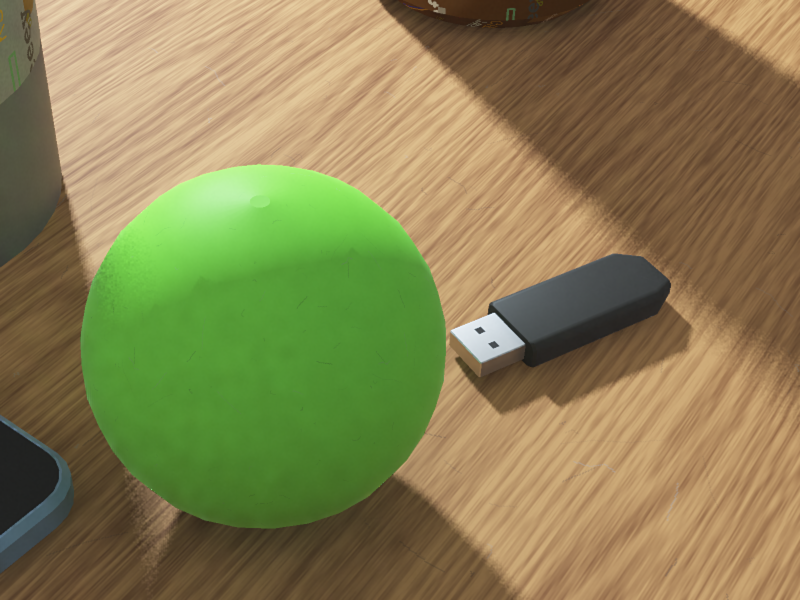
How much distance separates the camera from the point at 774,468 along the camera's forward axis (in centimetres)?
28.3

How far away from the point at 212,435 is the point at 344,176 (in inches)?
5.44

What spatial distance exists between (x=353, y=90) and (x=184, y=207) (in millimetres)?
154

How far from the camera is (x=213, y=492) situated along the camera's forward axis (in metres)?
0.23

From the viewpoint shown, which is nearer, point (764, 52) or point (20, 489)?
point (20, 489)

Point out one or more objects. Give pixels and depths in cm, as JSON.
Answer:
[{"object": "plug", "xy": [562, 313], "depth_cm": 30.5}]

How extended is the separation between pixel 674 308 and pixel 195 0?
7.21 inches

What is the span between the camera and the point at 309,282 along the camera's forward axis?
0.23 metres

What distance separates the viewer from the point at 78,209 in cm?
33.9

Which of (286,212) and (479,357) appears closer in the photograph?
(286,212)

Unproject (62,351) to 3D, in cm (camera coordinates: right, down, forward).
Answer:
(-7.3, 1.1, 30.1)

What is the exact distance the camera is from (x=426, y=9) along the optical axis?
0.41m

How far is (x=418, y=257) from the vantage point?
9.76 inches

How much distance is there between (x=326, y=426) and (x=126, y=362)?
0.04m

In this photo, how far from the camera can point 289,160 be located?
1.172 ft

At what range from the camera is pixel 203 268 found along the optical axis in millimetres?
227

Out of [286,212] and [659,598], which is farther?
[659,598]

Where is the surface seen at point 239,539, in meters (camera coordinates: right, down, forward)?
(-0.031, 0.046, 0.264)
